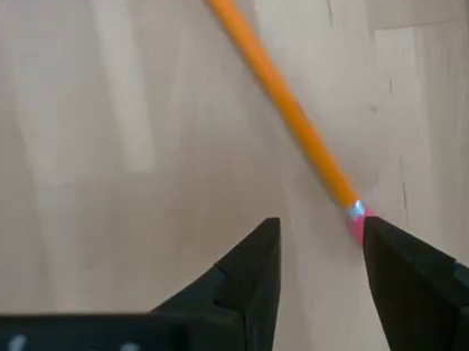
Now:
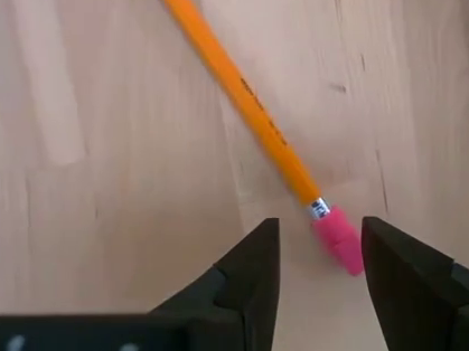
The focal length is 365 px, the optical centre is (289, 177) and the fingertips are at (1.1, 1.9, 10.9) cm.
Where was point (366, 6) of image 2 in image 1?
[395, 38]
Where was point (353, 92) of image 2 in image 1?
[382, 111]
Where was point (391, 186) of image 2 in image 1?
[410, 190]
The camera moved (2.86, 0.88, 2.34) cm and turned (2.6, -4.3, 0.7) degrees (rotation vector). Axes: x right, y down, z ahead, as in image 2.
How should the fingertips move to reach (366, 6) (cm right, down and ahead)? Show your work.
In image 1: (395, 38)
Lens distortion: small
Corrected for the turn = (395, 38) rotated by (-2.6, 4.3, -0.7) degrees = (422, 52)
Parallax in x = 422 - 366 = 56 px
Pixels from centre = 422 - 289 = 133 px
Depth = (focal length * move right - pixels from centre * move ahead) / parallax = (365 * 2.86 - 133 * 2.34) / 56 = (1043.9 - 311.22) / 56 = 732.68 / 56 = 13.1 cm
Right of the camera = (x - centre x) * depth / focal length = (366 - 289) * 13.1 / 365 = 2.8 cm
Down from the camera = (y - centre y) * depth / focal length = (6 - 177) * 13.1 / 365 = -6.1 cm
From the fingertips = (right, down, depth) - fingertips = (2.8, -6.1, 13.1) - (1.1, 1.9, 10.9) = (1.7, -8.0, 2.2) cm
Between the fingers? no
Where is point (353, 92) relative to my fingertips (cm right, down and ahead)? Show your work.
In image 1: (382, 111)
Lens distortion: small
Corrected for the turn = (382, 111) rotated by (-2.6, 4.3, -0.7) degrees = (410, 125)
Parallax in x = 410 - 353 = 57 px
Pixels from centre = 410 - 289 = 121 px
Depth = (focal length * move right - pixels from centre * move ahead) / parallax = (365 * 2.86 - 121 * 2.34) / 57 = (1043.9 - 283.14) / 57 = 760.76 / 57 = 13.3 cm
Right of the camera = (x - centre x) * depth / focal length = (353 - 289) * 13.3 / 365 = 2.3 cm
Down from the camera = (y - centre y) * depth / focal length = (92 - 177) * 13.3 / 365 = -3.1 cm
From the fingertips = (right, down, depth) - fingertips = (2.3, -3.1, 13.3) - (1.1, 1.9, 10.9) = (1.2, -5.0, 2.4) cm
Between the fingers? no
